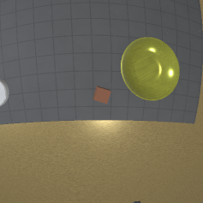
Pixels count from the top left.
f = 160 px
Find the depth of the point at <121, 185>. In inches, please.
56.4in
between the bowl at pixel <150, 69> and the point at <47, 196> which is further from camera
The point at <47, 196>
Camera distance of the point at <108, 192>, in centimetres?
143.6cm
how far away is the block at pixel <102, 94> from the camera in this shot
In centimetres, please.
41.1cm
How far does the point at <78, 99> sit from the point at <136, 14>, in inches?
11.9in
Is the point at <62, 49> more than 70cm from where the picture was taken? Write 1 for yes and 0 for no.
0
